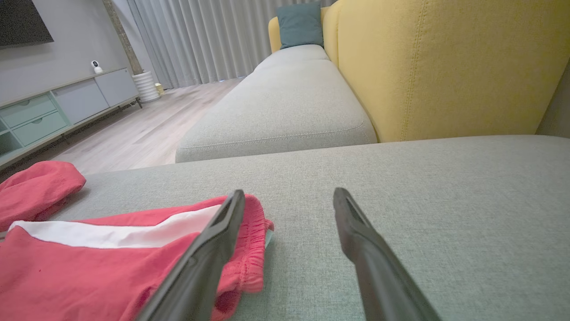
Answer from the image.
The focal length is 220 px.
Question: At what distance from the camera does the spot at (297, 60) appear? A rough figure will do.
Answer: 146 centimeters

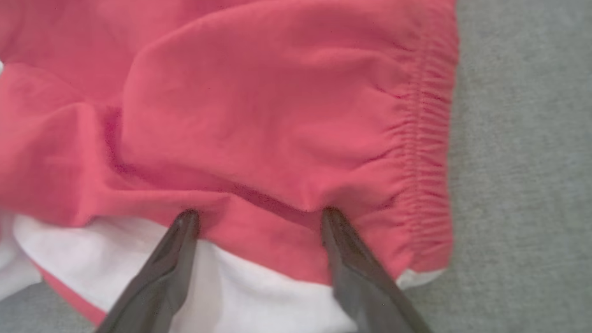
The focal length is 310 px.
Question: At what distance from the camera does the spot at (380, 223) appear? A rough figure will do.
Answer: 9 centimeters

